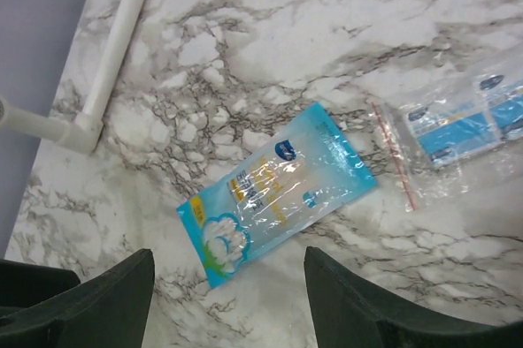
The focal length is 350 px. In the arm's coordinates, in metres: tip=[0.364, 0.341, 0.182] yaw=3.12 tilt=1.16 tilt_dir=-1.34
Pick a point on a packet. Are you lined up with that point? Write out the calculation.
Packet: pixel (302, 176)
Spot straight below the gripper: (334, 271)
Offset right in the picture ~ -0.019 m
Offset up in the picture ~ 0.082 m
Picture right, in the arm's axes = (cos(yaw), sin(yaw)) = (cos(3.12), sin(3.12)) = (-1.000, 0.022)
Picture up, in the arm's axes = (-sin(yaw), cos(yaw)) = (-0.022, -1.000)
Move = offset right * picture right + offset up * picture up = -0.019 * (-1.000, 0.022) + 0.082 * (-0.022, -1.000) = (0.017, -0.082) m
Goal = tip + move = (0.364, 0.341) + (0.017, -0.082) = (0.381, 0.259) m
Distance to move = sqrt(0.017**2 + (-0.082)**2) = 0.084 m
Lined up (within 0.02 m)? 0.084 >= 0.02, so no
